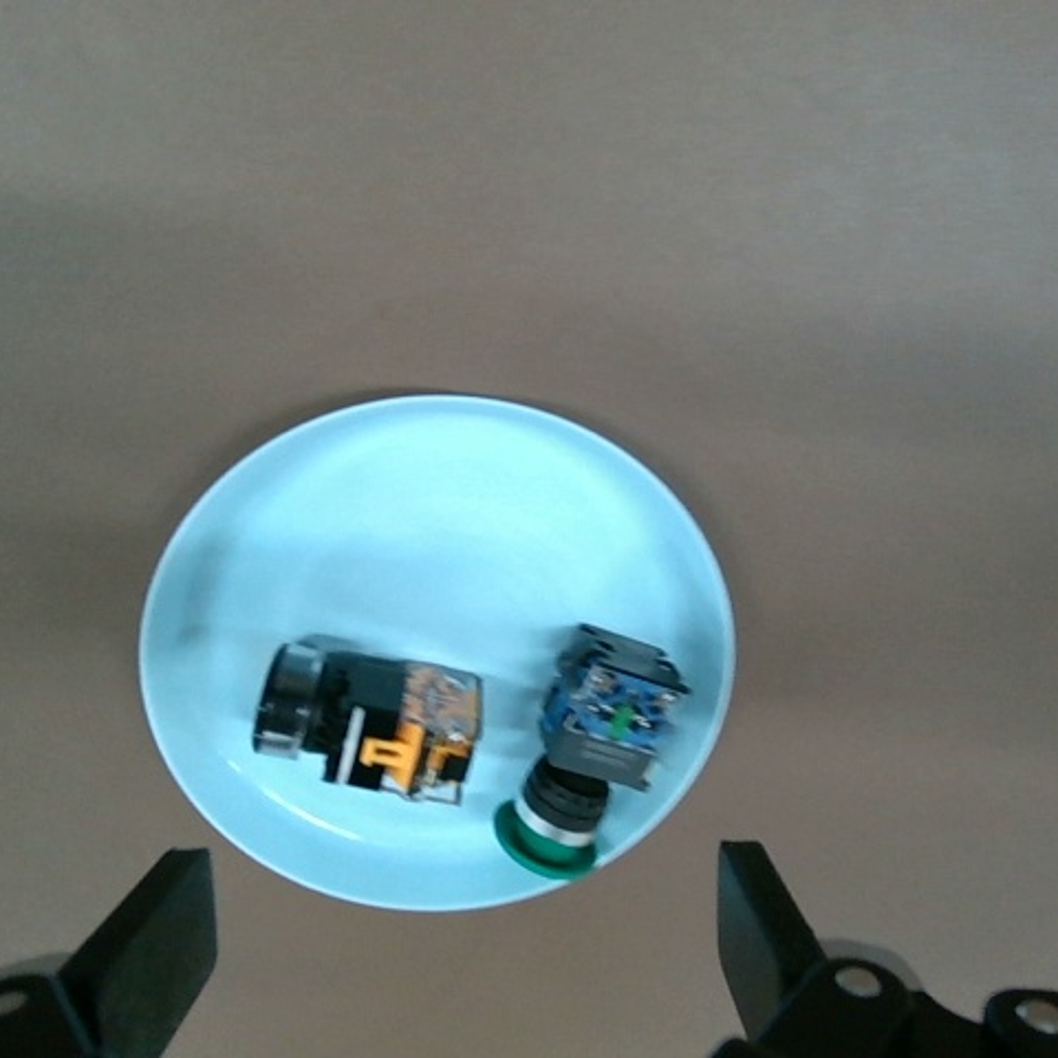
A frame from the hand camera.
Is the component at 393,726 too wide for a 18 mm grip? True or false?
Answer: true
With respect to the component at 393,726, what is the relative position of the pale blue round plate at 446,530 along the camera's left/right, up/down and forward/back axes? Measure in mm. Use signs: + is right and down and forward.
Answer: [+14, -58, +17]
